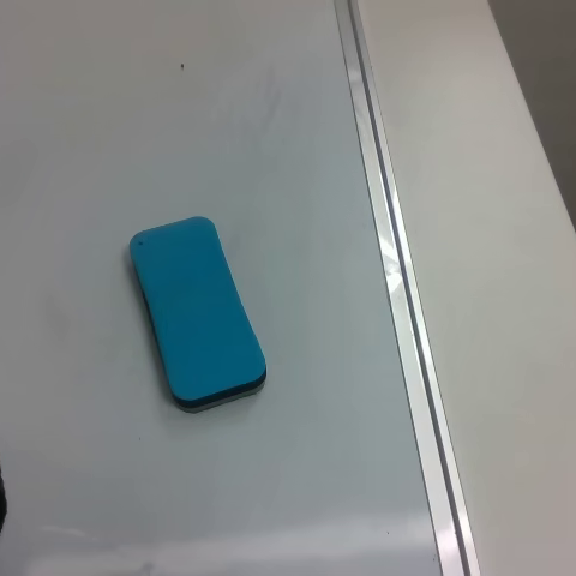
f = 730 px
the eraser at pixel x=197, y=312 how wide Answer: 2.1 inches
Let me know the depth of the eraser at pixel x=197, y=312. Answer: 16.9 inches
